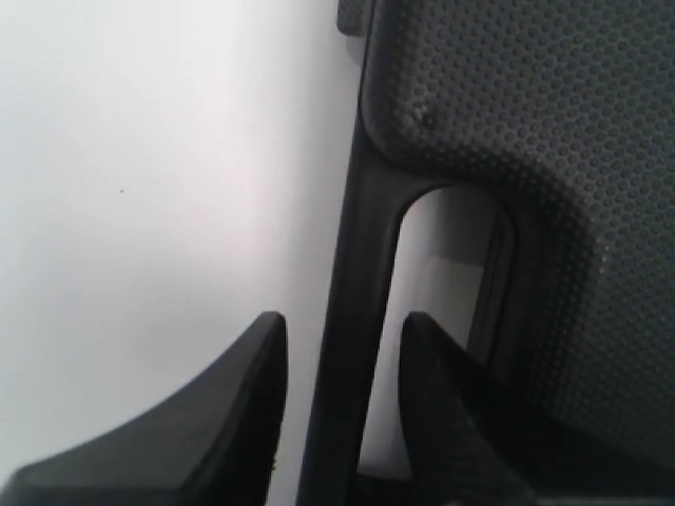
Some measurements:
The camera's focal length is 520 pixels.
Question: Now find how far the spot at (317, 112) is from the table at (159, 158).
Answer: 5.2 cm

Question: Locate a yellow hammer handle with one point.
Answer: not visible

